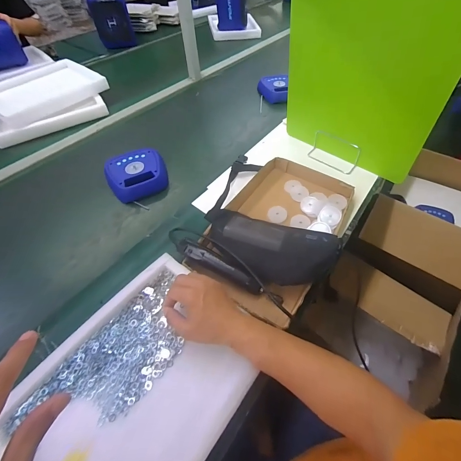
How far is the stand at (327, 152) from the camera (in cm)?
81.5
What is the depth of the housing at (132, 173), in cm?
78.1
